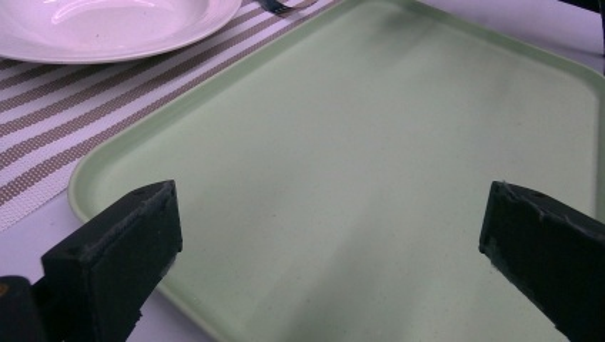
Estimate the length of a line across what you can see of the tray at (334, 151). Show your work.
True span ≈ 34.3 cm
Edge pixels: (76, 171), (597, 171)
Span in the image = 597 − 76 = 521 px
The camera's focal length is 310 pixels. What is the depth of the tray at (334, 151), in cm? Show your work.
Depth = focal length × true span / span in the image = 310 × 34.3 / 521 = 20.4 cm
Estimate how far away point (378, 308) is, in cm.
14.9
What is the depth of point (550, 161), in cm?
22.8
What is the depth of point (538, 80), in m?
0.29
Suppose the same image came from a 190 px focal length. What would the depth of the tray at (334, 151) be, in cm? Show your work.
Depth = focal length × true span / span in the image = 190 × 34.3 / 521 = 12.5 cm
